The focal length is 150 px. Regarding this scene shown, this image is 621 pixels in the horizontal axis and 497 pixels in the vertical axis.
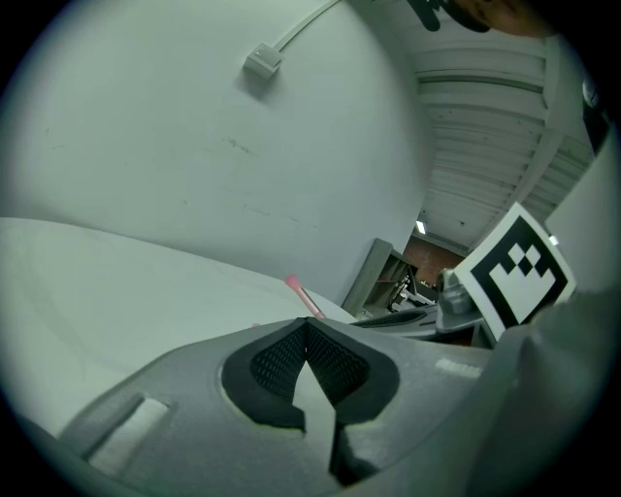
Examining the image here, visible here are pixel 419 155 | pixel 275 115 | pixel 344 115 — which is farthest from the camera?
pixel 419 155

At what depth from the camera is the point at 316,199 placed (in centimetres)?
56.1

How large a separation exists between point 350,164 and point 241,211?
0.51 m

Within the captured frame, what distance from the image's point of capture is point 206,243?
376mm

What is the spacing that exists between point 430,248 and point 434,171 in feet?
13.42

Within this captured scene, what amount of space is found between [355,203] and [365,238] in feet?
0.94

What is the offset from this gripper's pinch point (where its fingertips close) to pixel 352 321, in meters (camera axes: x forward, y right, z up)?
(0.265, 0.117, -0.158)

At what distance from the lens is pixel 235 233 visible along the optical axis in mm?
421

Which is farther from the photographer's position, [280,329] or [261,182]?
[261,182]

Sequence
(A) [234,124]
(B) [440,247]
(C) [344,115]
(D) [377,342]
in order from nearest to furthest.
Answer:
(D) [377,342], (A) [234,124], (C) [344,115], (B) [440,247]

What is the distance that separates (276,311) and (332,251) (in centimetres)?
49.9

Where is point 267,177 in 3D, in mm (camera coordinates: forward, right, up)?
(415, -125, 212)

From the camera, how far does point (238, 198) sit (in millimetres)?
389

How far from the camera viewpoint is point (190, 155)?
0.27 meters

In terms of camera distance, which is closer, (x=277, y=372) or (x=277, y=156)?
(x=277, y=372)

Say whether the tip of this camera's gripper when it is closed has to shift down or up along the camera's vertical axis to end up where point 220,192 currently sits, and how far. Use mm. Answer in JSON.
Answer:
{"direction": "up", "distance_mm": 201}

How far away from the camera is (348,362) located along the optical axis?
0.06 metres

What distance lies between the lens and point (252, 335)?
0.07m

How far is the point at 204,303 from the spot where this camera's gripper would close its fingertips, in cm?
23.1

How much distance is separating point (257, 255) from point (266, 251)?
0.03 metres

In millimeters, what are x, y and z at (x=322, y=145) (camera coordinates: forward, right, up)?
(478, 53, 376)

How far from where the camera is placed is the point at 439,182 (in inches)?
83.72

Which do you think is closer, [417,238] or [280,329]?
[280,329]

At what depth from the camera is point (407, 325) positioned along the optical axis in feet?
0.31

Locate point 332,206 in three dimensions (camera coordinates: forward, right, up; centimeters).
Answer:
(62.3, 10.5, 17.6)

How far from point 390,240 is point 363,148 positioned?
2.897 feet

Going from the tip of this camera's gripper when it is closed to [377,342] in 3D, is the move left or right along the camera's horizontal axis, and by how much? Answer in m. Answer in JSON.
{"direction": "right", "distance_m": 0.029}
